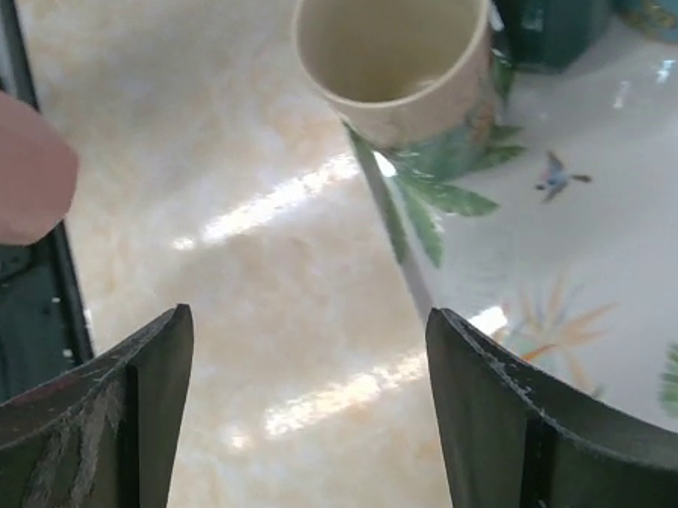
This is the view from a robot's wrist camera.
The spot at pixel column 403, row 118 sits 27 cm from the camera.
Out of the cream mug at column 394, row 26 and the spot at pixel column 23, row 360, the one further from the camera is the spot at pixel column 23, row 360.
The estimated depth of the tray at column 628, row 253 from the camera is 34 cm.
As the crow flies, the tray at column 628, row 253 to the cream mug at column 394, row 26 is 19 cm.
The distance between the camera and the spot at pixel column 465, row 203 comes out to 38 cm.
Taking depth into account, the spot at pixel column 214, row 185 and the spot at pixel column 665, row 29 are 31 cm apart.
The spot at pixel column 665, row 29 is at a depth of 34 cm.
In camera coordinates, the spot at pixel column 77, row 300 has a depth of 46 cm.
